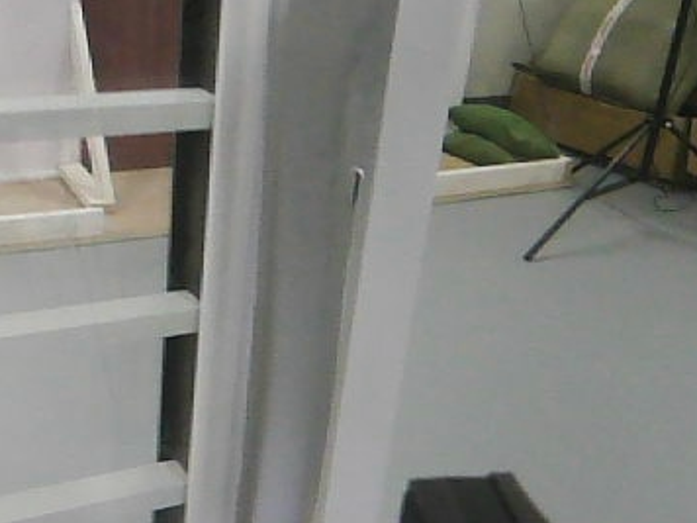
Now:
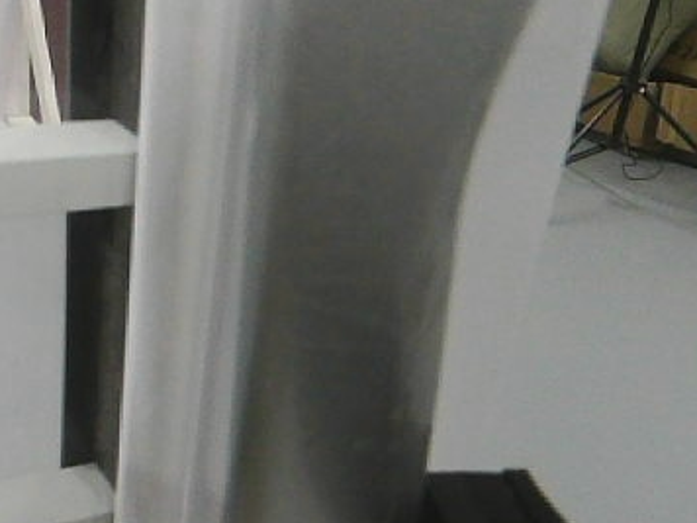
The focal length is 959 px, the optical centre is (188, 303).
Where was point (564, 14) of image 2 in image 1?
[427, 22]
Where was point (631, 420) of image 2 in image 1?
[660, 433]
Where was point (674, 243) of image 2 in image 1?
out of view
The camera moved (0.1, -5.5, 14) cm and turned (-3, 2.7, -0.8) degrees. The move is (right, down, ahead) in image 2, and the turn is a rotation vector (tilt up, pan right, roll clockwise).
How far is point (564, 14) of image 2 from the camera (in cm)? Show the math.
Same point in image 1: (427, 22)
Lens distortion: small
With the camera's turn undone = (427, 22) rotated by (3, -2.7, 0.8) degrees = (387, -27)
Disparity in x = 387 − 564 = -177 px
Pixels from centre = 387 − 188 = 199 px
Depth = (focal length × move right − pixels from centre × move ahead) / disparity = (959 × 0.1 − 199 × 14) / (-177) = (95.9 − 2786) / (-177) = -2690.1 / (-177) = 15.2 cm
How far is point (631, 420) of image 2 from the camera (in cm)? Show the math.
Same point in image 1: (660, 433)
Lens distortion: small
With the camera's turn undone = (660, 433) rotated by (3, -2.7, 0.8) degrees = (601, 386)
Disparity in y = 386 − 420 = -34 px
Pixels from centre = 386 − 303 = 83 px
Depth = (focal length × move down − pixels from centre × move ahead) / disparity = (959 × (-5.5) − 83 × 14) / (-34) = (-5274.5 − 1162) / (-34) = -6436.5 / (-34) = 189.3 cm
